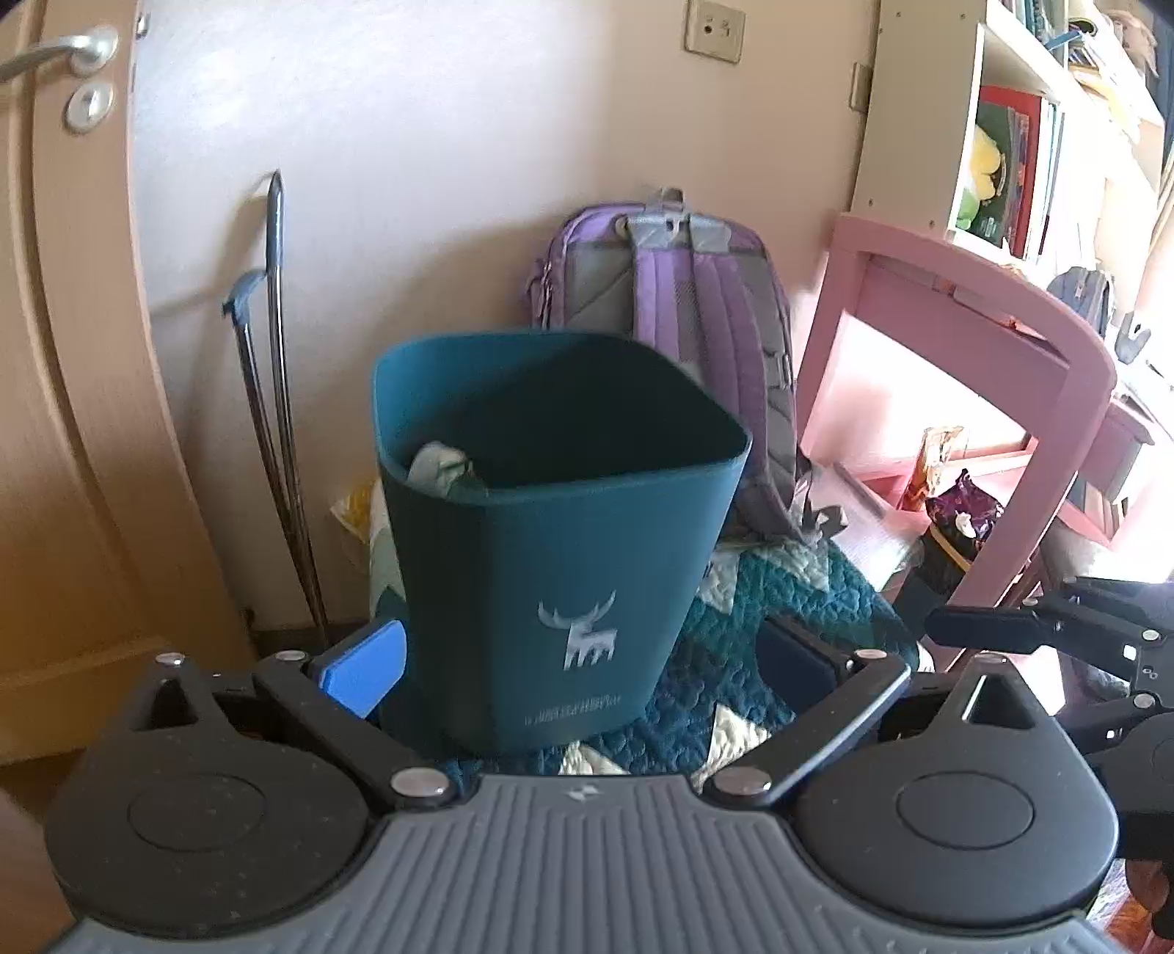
Prompt: Before I go further, how long is the teal bin seen at (565, 514)? Measure in m.
Response: 0.342

Prompt: Please check if the teal bin seen at (565, 514)'s width goes beyond 0.08 meters. Return a boolean.
Response: True

Prompt: checking depth order, the pink desk seen at (976, 293) or the purple wrapper seen at (962, 505) nearer the camera?
Response: pink desk

Prompt: dist the purple wrapper seen at (962, 505) to the teal bin seen at (565, 514)? Measure in m.
Response: 1.024

Prompt: What distance separates the purple backpack seen at (682, 315) from the camera? Measure in m.
Response: 0.610

Prompt: Which sits closer to the camera, the teal bin seen at (565, 514) or the orange packet seen at (936, 458), in this frame?
Response: teal bin

